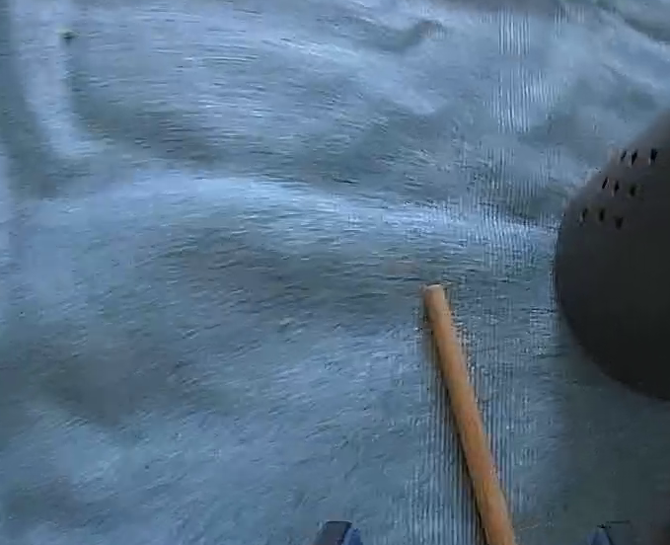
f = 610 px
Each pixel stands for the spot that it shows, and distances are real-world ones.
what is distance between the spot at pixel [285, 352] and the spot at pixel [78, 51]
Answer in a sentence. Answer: The vector from the spot at pixel [285, 352] to the spot at pixel [78, 51] has a length of 10.9 centimeters.
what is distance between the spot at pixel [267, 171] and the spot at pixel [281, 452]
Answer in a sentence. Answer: The vector from the spot at pixel [267, 171] to the spot at pixel [281, 452] has a length of 6.9 centimeters.
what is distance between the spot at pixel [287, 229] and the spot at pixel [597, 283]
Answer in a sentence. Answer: The vector from the spot at pixel [287, 229] to the spot at pixel [597, 283] has a length of 7.6 centimeters.
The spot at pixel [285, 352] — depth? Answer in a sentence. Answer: The spot at pixel [285, 352] has a depth from the camera of 13.7 centimeters.
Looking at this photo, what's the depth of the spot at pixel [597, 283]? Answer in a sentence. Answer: From the lens, the spot at pixel [597, 283] is about 13.7 centimeters away.
